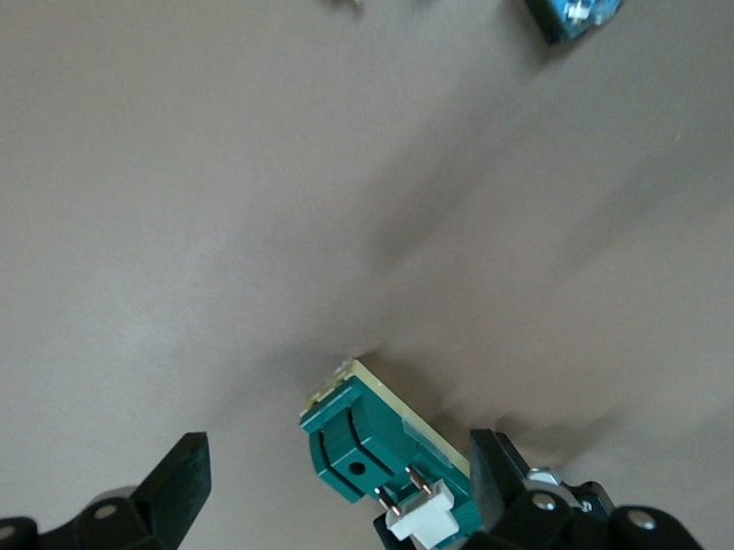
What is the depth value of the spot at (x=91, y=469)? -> 295 millimetres
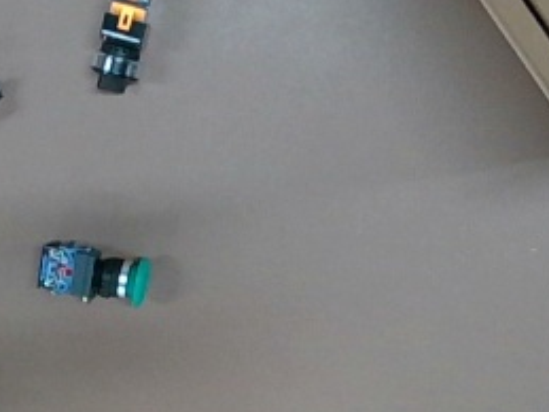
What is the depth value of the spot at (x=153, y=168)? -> 604 millimetres
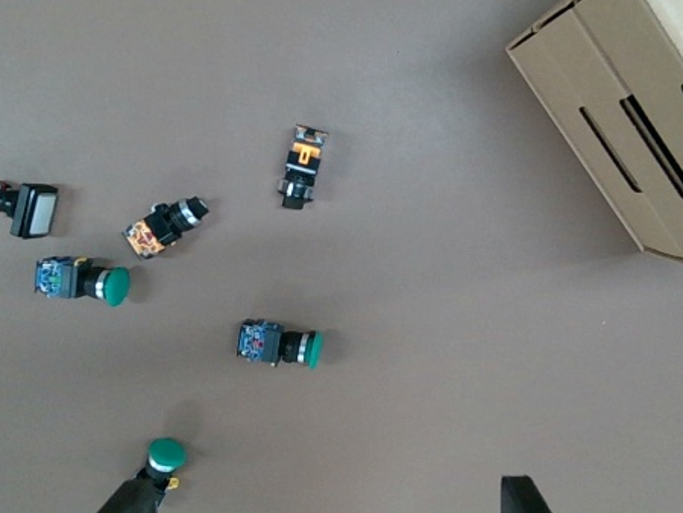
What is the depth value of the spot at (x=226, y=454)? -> 614 millimetres
